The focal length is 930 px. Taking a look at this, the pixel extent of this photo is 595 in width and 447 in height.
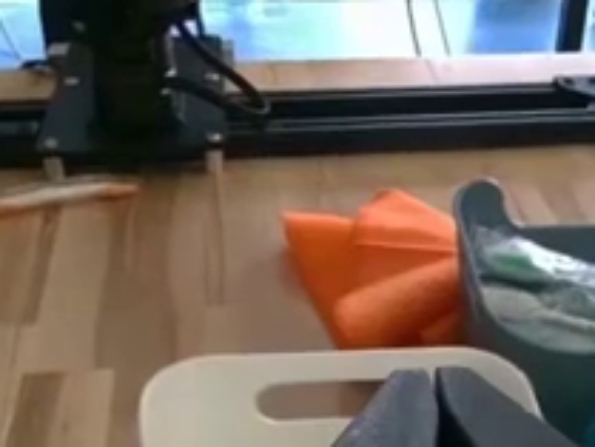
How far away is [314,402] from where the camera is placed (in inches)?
14.19

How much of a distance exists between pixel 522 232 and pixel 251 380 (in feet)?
0.621

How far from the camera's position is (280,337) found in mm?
483

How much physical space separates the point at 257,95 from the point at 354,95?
0.249 feet

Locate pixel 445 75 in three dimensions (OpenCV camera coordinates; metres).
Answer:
(0.123, -0.121, 0.749)

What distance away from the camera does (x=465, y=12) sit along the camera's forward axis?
11.258 feet

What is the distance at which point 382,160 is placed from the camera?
0.655 meters

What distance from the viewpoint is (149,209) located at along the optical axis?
59.6 centimetres

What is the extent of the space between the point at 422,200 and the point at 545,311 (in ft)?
0.676

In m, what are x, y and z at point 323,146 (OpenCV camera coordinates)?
(0.020, -0.055, 0.663)

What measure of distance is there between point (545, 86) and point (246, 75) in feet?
0.784

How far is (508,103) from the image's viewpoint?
709mm

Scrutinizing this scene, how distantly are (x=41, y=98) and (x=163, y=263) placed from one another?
24.2cm

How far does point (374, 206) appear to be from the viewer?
0.570 meters

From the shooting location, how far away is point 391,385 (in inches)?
3.85

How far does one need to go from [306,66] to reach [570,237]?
35.4cm

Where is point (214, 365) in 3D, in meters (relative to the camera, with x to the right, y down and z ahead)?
(-0.029, 0.052, 0.340)

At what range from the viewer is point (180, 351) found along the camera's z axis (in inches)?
18.59
